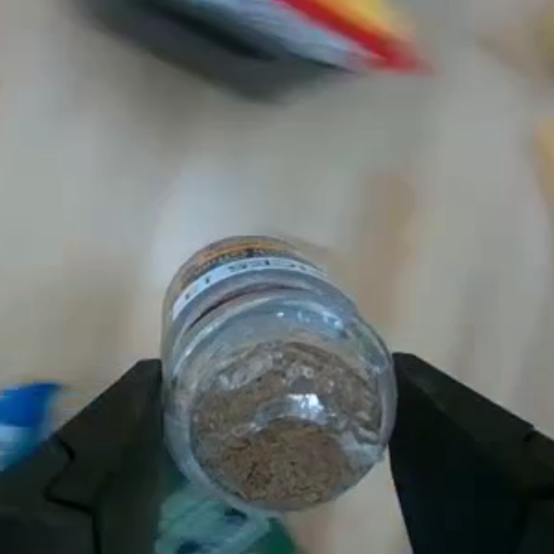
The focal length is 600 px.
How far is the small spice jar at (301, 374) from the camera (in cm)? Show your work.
Actual span ≈ 3.5 cm
Endpoints: (164, 374), (392, 374)
Span in pixels = 392 - 164 = 228 px
Distance from the camera = focal length · actual span / span in pixels = 600 · 3.5 / 228 = 9.2 cm
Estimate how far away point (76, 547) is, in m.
0.06
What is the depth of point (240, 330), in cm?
9.0
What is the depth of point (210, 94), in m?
0.30
